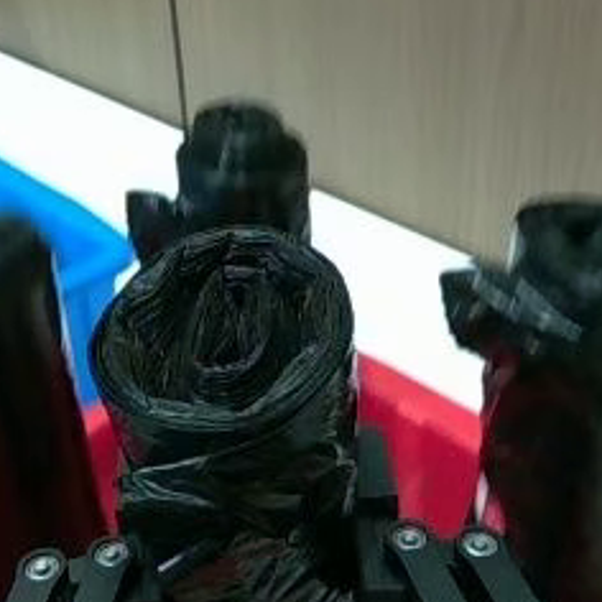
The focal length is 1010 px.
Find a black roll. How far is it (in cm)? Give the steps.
Pixel: (225, 348)
Edges: (127, 458), (353, 443)
Span in pixels = sqrt((353 - 127)^2 + (458 - 443)^2) = 226 px
True span: about 3.2 cm
Distance from the camera = focal length * true span / span in pixels = 1010 * 3.2 / 226 = 14.3 cm
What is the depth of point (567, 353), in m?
0.207
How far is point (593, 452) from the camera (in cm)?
21.3
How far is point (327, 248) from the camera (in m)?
0.529
